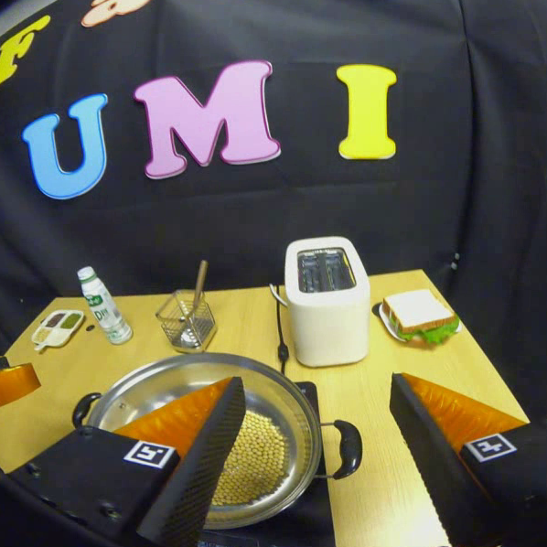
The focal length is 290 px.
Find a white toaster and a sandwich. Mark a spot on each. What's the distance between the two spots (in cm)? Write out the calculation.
White toaster: pixel (326, 279), depth ≈ 46.9 cm
Sandwich: pixel (423, 320), depth ≈ 48.4 cm
Gap in the image plane ≈ 19.8 cm
Depth gap = 48.4 - 46.9 = 1.5 cm
Straight-line distance = √(gap in the image plane² + depth gap²) = √(19.8² + 1.5²) = 19.9 cm
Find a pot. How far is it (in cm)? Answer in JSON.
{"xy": [171, 377], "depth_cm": 33.5}
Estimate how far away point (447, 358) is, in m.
0.451
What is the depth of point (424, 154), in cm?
77.3
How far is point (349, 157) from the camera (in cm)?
75.9
